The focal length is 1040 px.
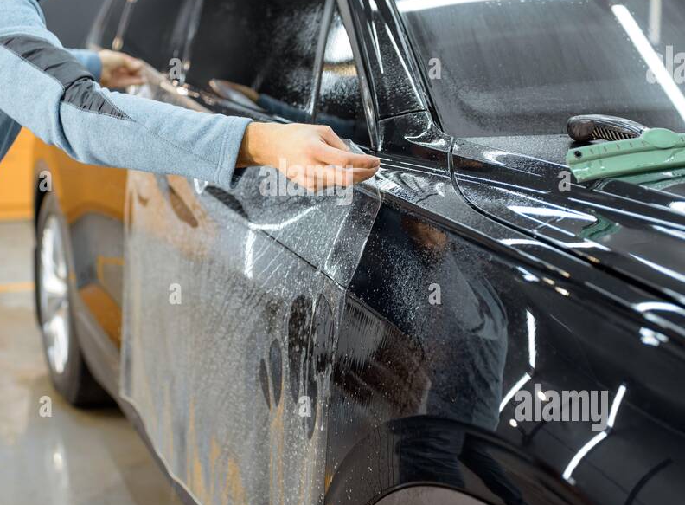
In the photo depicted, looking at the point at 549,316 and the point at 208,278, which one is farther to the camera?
the point at 208,278

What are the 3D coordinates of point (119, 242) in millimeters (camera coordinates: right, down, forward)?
(-530, -23, 2468)

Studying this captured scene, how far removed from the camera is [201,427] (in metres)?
1.93

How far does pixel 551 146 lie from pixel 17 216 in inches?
230

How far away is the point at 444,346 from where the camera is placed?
1.22 meters

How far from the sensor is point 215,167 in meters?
1.34

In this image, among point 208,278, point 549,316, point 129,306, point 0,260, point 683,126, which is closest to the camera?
point 549,316

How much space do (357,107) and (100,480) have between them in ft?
5.73

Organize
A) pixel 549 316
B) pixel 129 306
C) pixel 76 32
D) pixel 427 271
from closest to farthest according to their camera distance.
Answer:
pixel 549 316, pixel 427 271, pixel 129 306, pixel 76 32

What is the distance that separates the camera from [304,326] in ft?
5.01

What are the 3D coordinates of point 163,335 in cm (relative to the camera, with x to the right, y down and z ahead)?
(-37, 17, 213)

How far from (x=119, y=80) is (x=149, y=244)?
0.57m

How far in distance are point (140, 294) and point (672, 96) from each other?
3.97ft

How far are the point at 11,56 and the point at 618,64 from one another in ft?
3.09

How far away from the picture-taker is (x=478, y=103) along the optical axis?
5.22 feet

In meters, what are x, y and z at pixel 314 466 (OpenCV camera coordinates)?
(-0.04, 0.30, 1.49)

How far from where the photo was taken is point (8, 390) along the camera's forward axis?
368 centimetres

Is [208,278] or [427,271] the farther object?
[208,278]

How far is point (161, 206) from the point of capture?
2150 mm

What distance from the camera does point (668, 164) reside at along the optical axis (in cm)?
135

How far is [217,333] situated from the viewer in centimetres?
183

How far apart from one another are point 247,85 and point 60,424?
1.74 m

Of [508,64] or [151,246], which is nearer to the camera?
[508,64]
